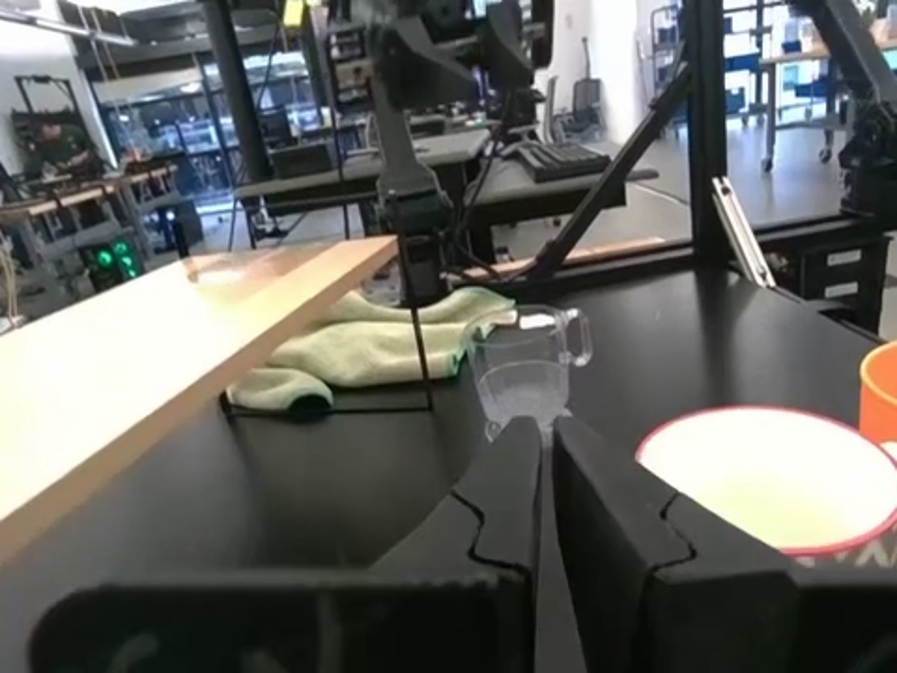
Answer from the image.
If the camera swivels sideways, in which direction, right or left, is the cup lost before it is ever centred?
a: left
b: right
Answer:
a
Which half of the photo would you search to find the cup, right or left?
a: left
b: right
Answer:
b
